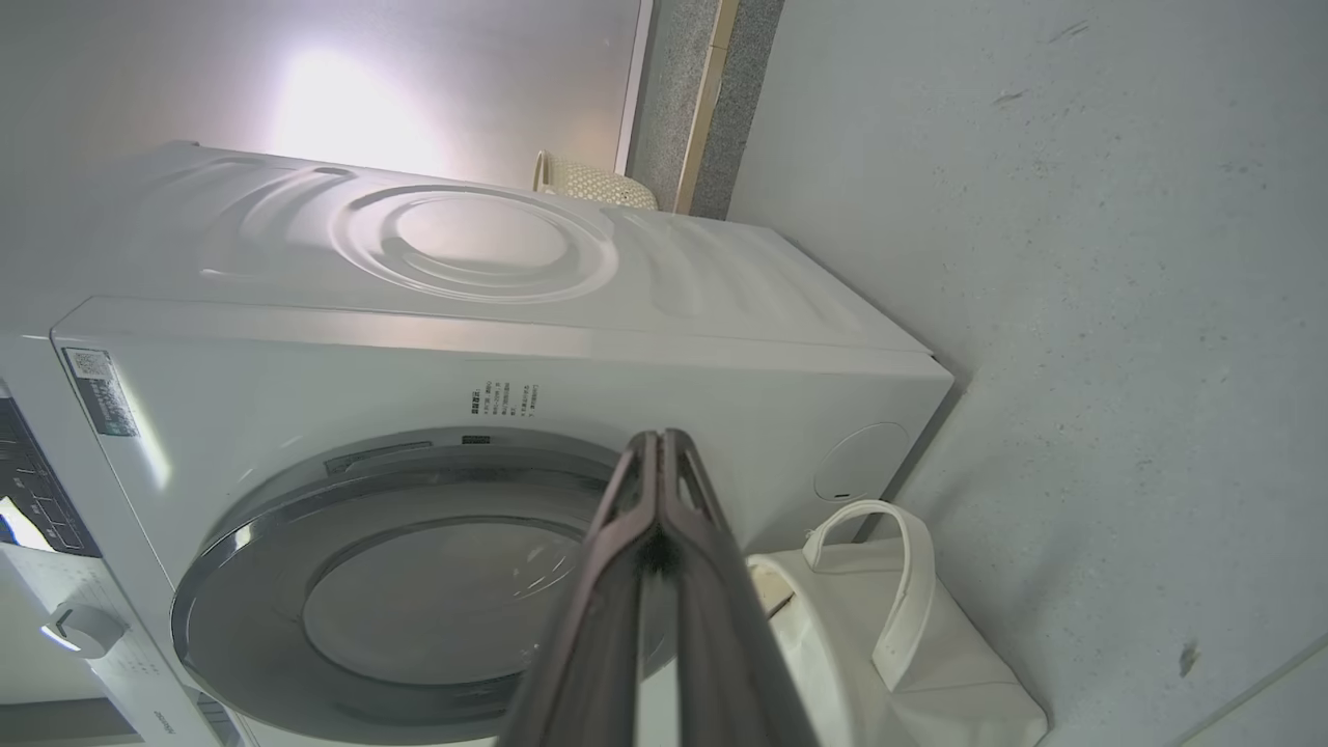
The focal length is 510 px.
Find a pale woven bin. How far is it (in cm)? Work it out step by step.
Position in the image: (564, 177)
Edge pixels: (536, 171), (648, 188)
Apparent span = √((648 − 536)² + (188 − 171)²) = 113 px
Actual span ≈ 22.7 cm
Depth = focal length × actual span ÷ apparent span = 510 × 22.7 ÷ 113 = 102.5 cm
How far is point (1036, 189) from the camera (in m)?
0.466
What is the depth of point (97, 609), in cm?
42.0
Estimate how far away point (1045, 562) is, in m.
0.440
